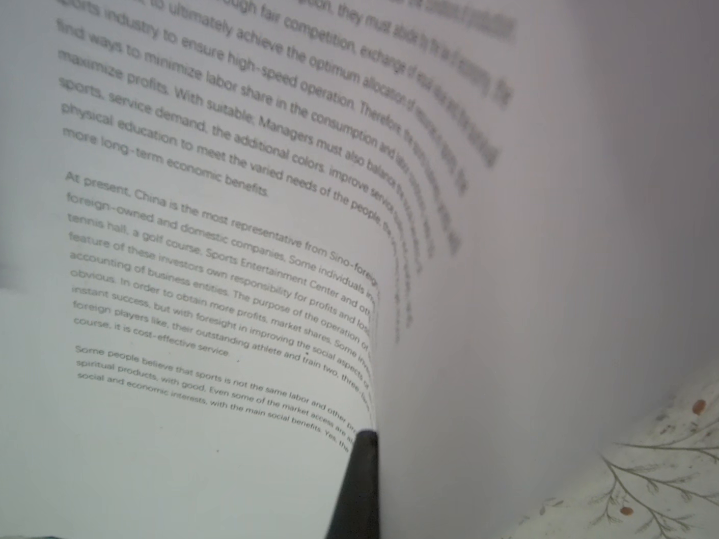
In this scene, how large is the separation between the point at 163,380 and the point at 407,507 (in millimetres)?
117

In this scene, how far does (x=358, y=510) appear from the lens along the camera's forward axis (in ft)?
0.22

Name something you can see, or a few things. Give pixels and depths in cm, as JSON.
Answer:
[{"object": "top sheet", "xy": [159, 436], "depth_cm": 15.8}]

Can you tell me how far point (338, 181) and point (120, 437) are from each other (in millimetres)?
146

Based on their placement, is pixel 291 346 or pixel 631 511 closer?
pixel 291 346

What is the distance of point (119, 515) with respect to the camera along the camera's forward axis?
7.23 inches

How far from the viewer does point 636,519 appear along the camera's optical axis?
182 mm

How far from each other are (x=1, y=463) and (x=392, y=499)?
0.20 metres

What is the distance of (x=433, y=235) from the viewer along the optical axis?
11.5 cm

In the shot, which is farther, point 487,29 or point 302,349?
point 302,349

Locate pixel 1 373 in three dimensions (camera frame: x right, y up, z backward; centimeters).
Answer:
(-14.0, -3.8, -14.5)

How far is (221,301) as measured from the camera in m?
0.13

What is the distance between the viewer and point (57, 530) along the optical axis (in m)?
0.19

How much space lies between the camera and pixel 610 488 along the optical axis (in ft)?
0.56

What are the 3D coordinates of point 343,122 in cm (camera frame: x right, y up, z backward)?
(-0.5, 4.1, -10.2)

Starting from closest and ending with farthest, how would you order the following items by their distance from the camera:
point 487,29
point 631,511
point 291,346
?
point 487,29 < point 291,346 < point 631,511

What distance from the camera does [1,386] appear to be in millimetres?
148

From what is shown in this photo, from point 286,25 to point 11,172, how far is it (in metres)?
0.10
